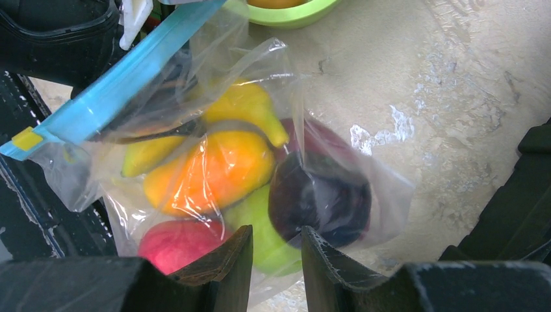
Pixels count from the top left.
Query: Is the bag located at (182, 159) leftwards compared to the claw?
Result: Yes
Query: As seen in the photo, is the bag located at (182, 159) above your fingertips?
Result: Yes.
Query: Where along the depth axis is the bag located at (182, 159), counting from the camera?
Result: That's 21.5 cm.
